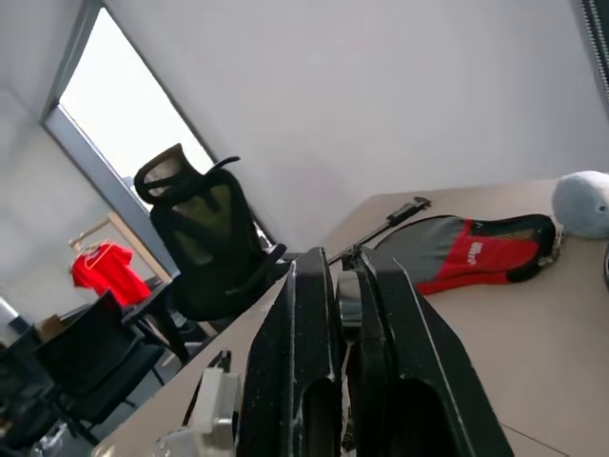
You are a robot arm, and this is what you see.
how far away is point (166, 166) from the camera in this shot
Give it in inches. 48.0 in
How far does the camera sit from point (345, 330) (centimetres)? 6.7 cm
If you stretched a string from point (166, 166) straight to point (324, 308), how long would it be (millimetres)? 1248 mm
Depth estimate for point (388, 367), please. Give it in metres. 0.060 m
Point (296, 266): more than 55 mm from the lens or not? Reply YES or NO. YES
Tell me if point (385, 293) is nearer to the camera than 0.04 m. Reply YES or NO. NO
